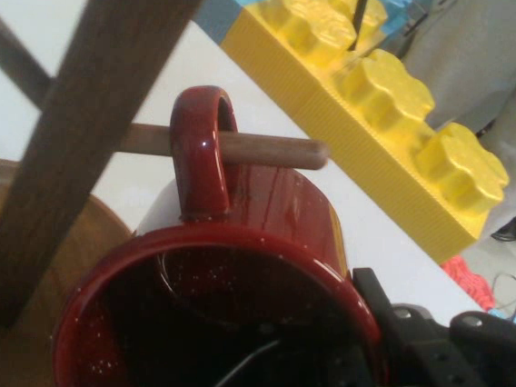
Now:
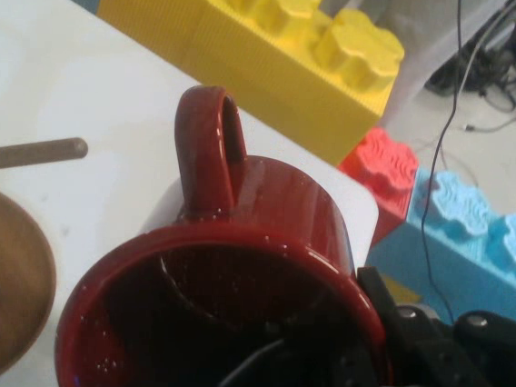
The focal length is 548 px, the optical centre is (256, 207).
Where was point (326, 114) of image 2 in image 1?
[416, 223]
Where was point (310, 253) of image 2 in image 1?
moved
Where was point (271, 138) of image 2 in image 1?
[390, 228]
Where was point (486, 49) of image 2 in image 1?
out of view
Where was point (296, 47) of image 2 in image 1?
[398, 149]
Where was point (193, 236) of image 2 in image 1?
moved
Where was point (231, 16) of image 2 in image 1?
[340, 103]
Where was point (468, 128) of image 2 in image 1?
out of view
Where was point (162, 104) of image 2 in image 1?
hidden
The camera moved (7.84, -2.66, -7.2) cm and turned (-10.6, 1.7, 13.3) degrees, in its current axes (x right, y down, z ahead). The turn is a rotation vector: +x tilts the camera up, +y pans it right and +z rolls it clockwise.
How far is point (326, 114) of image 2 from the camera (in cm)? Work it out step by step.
In image 1: (416, 223)
Lens distortion: small
With the camera's turn undone = (416, 223) rotated by (10.6, -1.7, -13.3) degrees = (389, 86)
Parallax in x = 389 − 326 = 63 px
Pixels from centre = 389 − 256 = 133 px
Depth = (focal length × move right − pixels from centre × move ahead) ÷ parallax = (548 × 7.84 − 133 × (-7.2)) ÷ 63 = (4296.32 − (-957.6)) ÷ 63 = 5253.92 ÷ 63 = 83.4 cm
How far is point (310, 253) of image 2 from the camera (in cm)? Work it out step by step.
In image 1: it moved, so can't triangulate
Depth by eye ≈ 13.2 cm
